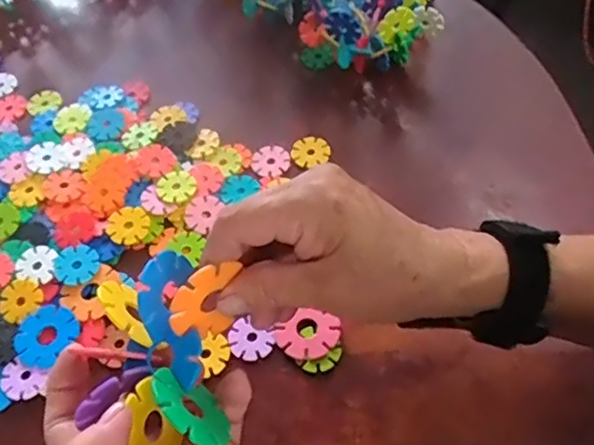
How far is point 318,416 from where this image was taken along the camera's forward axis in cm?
37.0

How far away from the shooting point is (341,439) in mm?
362

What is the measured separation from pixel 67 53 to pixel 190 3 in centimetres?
14.2

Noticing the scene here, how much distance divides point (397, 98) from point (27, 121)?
0.328m

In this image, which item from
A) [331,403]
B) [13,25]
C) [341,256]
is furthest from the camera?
[13,25]

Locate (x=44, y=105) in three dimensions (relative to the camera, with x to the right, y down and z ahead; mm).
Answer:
(-225, -105, 533)

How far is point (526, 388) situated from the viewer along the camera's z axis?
14.46 inches

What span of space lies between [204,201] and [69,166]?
0.382 feet

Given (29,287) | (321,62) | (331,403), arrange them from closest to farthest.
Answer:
(331,403)
(29,287)
(321,62)

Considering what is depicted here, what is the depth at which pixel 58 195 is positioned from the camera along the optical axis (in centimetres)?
46.6

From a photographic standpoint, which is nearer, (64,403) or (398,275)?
(398,275)

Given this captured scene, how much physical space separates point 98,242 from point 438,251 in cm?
27.5

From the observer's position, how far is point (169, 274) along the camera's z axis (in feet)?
0.944

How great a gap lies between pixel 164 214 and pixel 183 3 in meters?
0.311

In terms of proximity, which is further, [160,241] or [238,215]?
[160,241]

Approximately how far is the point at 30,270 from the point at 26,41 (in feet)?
0.962

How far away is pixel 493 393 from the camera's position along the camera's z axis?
367 mm

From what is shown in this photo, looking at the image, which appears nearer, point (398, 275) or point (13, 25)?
point (398, 275)

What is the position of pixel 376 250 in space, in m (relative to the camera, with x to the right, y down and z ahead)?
(0.034, 0.012, 0.256)

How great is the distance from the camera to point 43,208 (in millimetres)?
461

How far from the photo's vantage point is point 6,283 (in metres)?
0.424

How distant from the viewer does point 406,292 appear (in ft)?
0.860

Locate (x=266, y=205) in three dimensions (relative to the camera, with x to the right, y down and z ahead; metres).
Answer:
(-0.013, -0.007, 0.254)
